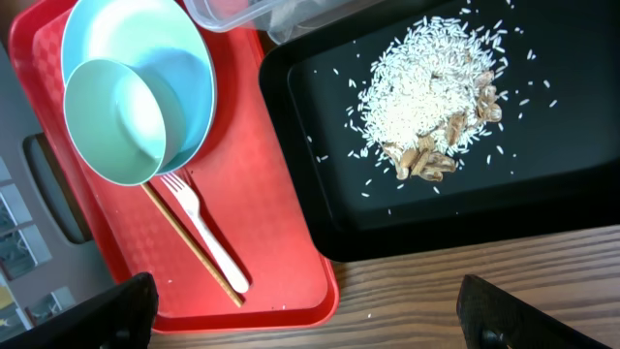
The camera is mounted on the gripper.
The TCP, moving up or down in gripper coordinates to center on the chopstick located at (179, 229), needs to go 137mm down.
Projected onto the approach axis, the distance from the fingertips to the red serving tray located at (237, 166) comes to 224mm.
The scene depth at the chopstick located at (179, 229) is 361mm.
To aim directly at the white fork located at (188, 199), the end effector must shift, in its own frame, down.
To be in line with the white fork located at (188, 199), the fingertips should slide 132mm left.
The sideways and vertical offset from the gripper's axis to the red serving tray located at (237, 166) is 72mm left and 56mm down.
